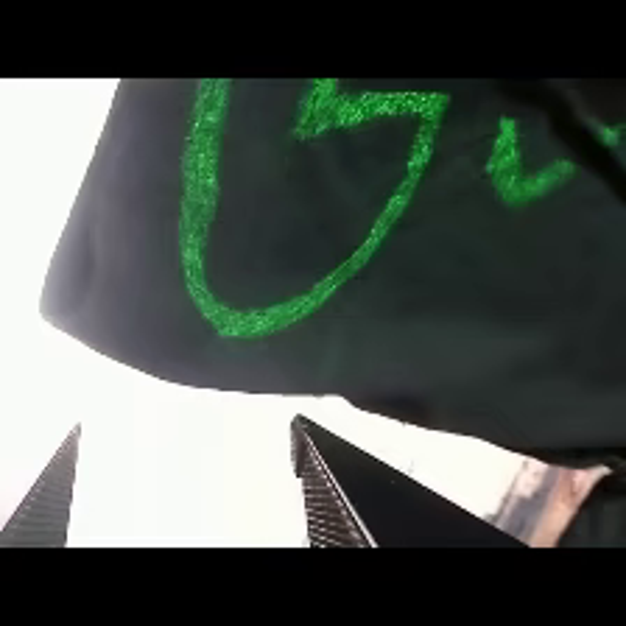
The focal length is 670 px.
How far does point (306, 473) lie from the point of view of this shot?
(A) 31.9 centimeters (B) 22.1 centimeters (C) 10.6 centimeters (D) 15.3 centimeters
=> (D) 15.3 centimeters
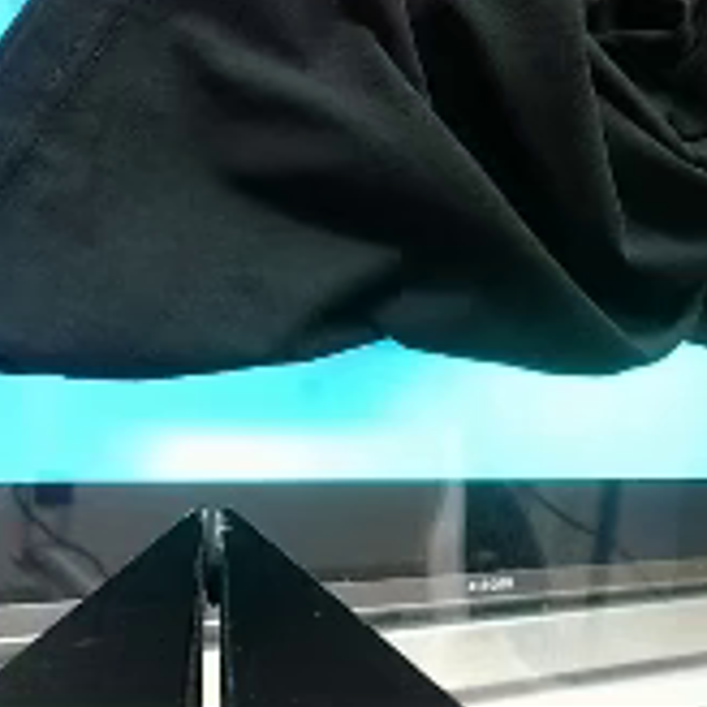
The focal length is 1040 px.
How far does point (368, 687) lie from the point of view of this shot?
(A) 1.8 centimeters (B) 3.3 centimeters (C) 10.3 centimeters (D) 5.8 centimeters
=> (C) 10.3 centimeters
